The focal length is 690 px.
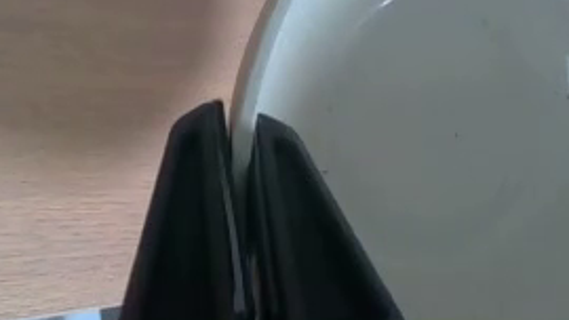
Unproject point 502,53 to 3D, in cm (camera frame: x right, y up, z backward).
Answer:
(5.2, 2.6, -17.6)

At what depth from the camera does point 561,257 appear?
18.9 centimetres

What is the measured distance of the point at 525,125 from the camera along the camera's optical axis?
0.604ft

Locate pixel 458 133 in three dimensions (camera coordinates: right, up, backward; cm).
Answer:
(4.2, 0.6, -17.8)

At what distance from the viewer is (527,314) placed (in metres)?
0.186

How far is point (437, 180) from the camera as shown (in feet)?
0.590

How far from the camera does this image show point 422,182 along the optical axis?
0.584 ft

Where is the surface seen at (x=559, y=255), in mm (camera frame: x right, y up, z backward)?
(70, -25, -189)

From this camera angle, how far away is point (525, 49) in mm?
178

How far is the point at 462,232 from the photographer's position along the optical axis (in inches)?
7.30

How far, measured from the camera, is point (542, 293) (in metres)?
0.187

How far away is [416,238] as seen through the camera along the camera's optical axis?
0.592 ft
